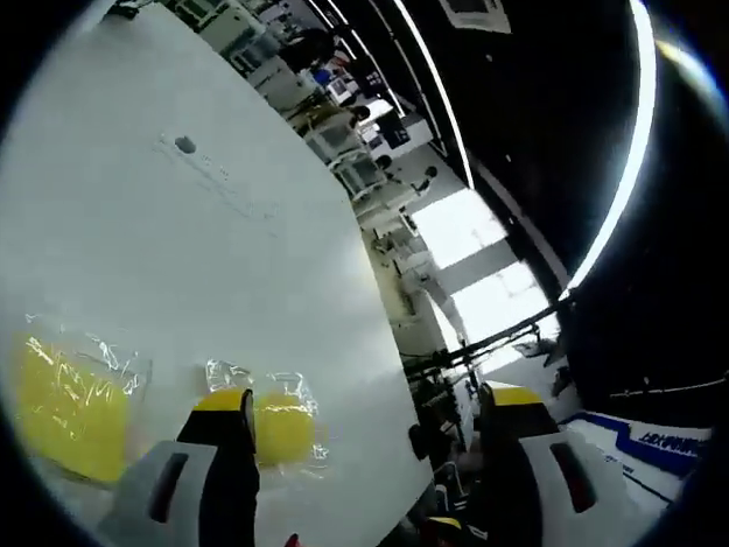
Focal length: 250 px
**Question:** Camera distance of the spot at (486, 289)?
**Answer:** Roughly 460.6 centimeters.

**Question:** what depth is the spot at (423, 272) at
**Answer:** Maybe 515.0 centimeters.

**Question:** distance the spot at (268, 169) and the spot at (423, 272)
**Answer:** approx 488.3 centimeters

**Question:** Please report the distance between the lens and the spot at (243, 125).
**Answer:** Somewhere near 46.9 centimeters.

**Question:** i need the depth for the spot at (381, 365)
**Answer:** Looks like 57.0 centimeters.

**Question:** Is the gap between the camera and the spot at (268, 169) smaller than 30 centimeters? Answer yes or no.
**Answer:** No

